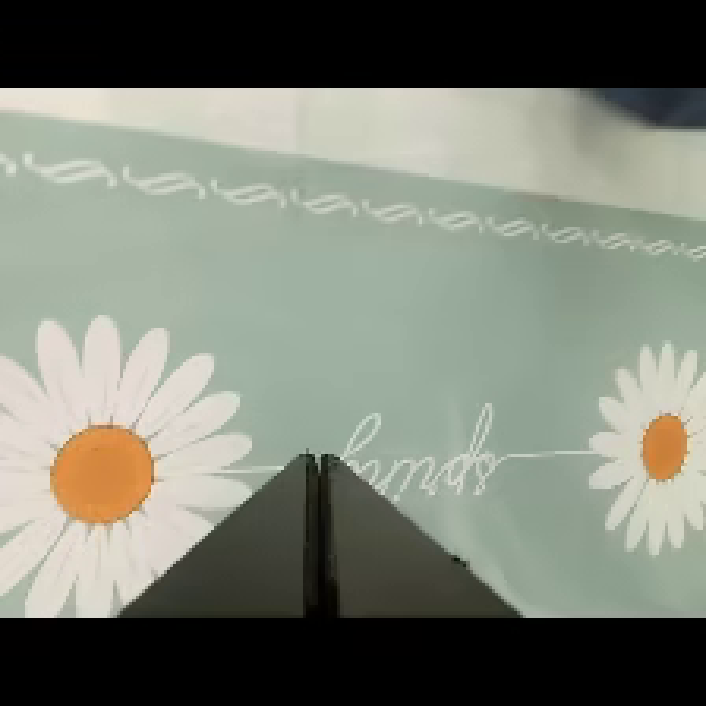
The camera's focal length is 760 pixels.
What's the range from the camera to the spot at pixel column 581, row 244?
15.6 inches
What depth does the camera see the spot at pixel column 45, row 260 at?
10.8 inches
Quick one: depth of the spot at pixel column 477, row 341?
14.5 inches
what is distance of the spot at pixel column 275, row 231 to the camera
12.4 inches
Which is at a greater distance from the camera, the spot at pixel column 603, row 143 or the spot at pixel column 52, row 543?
The spot at pixel column 603, row 143
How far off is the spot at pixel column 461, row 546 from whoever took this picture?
14.7 inches
